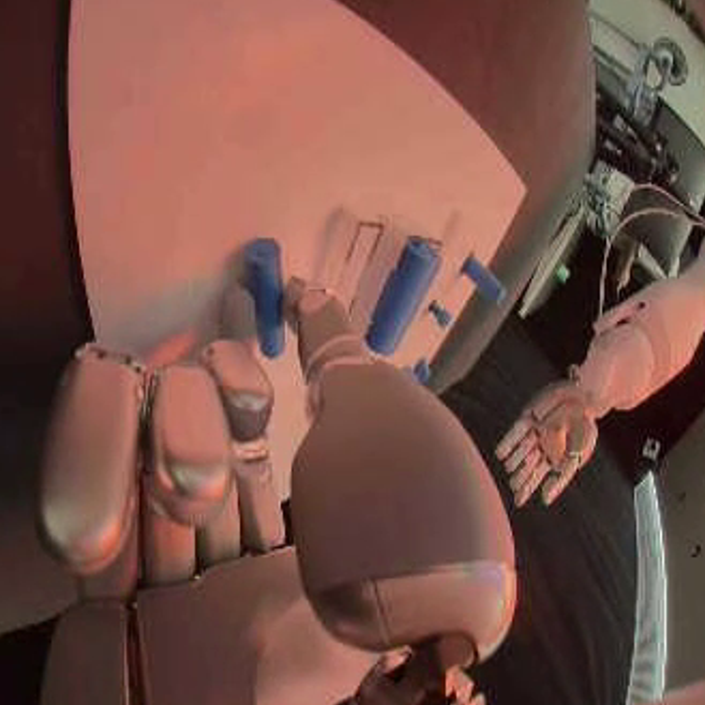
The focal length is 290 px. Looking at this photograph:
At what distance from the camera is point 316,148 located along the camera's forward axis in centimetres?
10.9

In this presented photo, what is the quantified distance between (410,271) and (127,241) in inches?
5.39

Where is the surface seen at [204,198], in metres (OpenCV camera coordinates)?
(-0.049, -0.045, 0.087)

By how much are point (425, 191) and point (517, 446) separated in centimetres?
32.6

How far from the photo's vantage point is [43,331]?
63 millimetres

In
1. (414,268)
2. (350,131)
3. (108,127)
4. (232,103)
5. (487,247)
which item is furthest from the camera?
(487,247)

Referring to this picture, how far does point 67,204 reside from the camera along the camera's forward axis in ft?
0.179

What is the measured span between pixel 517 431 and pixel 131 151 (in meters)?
0.458

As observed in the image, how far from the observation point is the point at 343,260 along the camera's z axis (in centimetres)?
14.3

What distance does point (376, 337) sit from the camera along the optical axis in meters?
0.185

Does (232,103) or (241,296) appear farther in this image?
(241,296)

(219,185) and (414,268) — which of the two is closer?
(219,185)

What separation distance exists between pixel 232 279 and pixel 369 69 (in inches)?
3.67

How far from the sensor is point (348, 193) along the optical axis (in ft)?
0.440

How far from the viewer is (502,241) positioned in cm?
34.5

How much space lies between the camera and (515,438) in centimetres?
37.8

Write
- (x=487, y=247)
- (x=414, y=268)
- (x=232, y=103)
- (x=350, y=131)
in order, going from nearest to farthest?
(x=232, y=103), (x=350, y=131), (x=414, y=268), (x=487, y=247)

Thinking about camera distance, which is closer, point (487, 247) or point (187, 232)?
point (187, 232)

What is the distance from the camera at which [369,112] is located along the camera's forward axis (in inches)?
4.54

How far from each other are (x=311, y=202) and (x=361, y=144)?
0.032 m

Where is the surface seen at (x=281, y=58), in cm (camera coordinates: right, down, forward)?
(-1.9, -8.0, 7.9)

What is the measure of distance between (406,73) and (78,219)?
0.462ft

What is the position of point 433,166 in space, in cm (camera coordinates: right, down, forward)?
(5.3, -9.1, 16.7)
